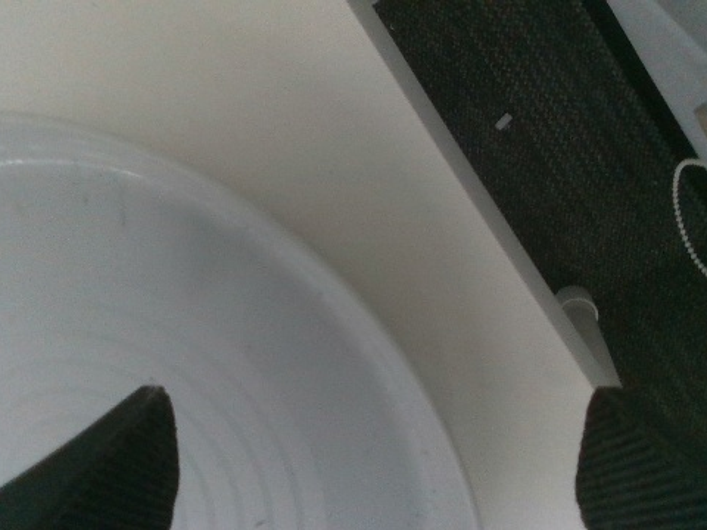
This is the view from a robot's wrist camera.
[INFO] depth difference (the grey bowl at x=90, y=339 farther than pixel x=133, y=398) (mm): 47
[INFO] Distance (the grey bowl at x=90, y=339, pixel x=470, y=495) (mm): 95
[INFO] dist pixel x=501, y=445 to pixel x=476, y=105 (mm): 701
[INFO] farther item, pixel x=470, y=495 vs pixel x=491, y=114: pixel x=491, y=114
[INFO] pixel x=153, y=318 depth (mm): 152
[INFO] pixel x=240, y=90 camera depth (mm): 135
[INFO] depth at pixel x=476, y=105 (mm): 799
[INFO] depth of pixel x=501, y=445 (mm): 148
